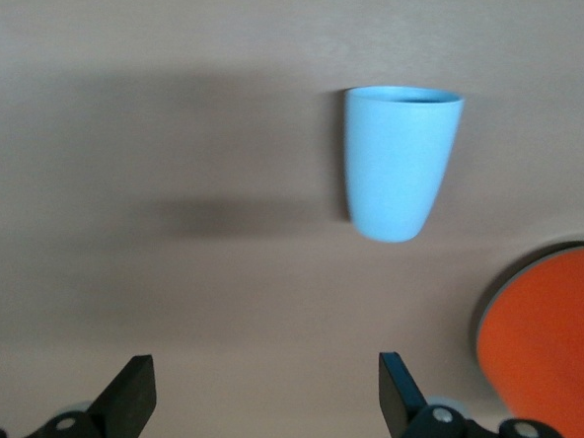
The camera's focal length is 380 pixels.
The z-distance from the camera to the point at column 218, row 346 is 383 millimetres.
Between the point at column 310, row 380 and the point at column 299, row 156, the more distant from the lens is the point at column 310, row 380.
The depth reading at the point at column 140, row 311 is 367 millimetres.
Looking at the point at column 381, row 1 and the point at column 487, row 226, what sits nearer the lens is the point at column 381, row 1.
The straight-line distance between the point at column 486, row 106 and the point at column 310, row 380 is 308 millimetres.
